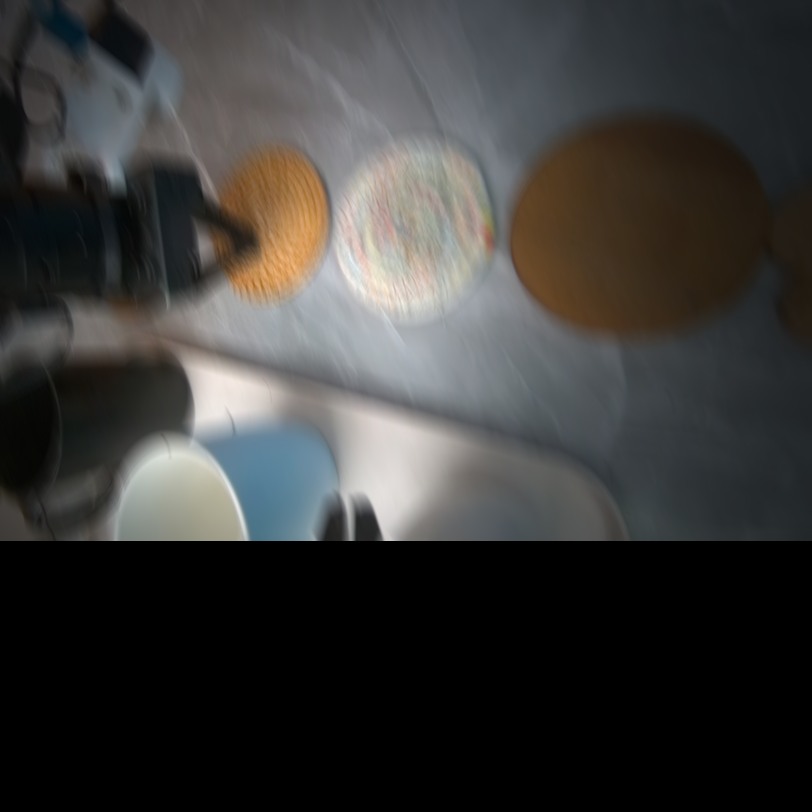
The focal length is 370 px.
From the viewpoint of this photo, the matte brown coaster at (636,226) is 0.187 m away.
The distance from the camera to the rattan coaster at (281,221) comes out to 0.280 m.
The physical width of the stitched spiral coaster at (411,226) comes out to 0.104 m.
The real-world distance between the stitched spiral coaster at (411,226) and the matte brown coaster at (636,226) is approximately 0.119 m.
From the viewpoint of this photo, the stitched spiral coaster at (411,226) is 0.239 m away.
